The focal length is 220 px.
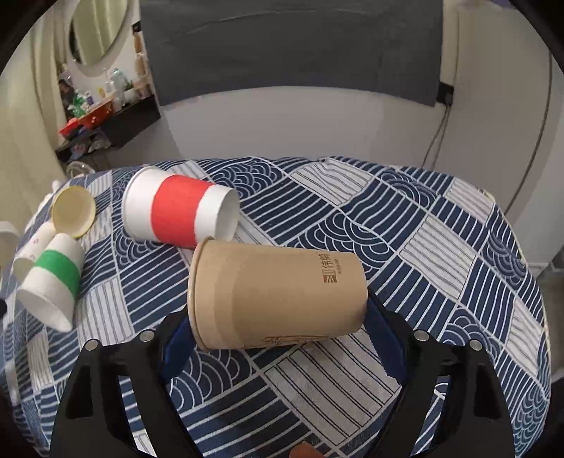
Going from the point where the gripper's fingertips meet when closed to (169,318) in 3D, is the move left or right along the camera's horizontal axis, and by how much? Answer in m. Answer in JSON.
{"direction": "left", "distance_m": 0.050}

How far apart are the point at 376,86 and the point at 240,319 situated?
806mm

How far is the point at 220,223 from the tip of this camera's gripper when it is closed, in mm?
73

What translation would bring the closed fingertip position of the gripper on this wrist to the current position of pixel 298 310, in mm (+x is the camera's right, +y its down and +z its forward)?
(7, -2, -36)

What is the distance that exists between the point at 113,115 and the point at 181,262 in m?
0.867

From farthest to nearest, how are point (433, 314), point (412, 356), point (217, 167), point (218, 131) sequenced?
1. point (218, 131)
2. point (217, 167)
3. point (433, 314)
4. point (412, 356)

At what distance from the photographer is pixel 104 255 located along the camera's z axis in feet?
0.613

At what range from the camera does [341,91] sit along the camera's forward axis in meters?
0.616

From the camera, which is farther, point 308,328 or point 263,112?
point 263,112

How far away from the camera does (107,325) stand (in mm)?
135

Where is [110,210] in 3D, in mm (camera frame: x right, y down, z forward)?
(-248, -35, 242)

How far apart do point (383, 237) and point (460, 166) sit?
880mm

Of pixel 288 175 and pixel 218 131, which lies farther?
pixel 218 131

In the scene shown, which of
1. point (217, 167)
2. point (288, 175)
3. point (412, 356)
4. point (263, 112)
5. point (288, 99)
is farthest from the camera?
point (263, 112)

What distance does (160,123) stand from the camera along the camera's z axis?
2.735ft

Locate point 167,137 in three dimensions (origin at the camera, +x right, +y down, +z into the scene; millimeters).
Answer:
(-561, -483, 893)

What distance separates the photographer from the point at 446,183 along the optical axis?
0.745 ft

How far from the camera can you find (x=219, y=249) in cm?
9.9

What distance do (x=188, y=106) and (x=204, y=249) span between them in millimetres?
932

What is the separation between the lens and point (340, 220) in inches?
7.93

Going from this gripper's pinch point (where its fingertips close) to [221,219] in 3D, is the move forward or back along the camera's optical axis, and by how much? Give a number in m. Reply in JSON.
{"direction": "forward", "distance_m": 0.034}

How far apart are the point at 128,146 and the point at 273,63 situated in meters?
0.939

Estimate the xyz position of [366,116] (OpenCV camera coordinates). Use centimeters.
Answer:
(31.4, -43.2, 66.8)

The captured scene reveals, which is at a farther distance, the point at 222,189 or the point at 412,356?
the point at 222,189

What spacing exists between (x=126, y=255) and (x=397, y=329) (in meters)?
0.241

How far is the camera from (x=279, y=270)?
0.097 meters

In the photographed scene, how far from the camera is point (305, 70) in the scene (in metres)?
0.583
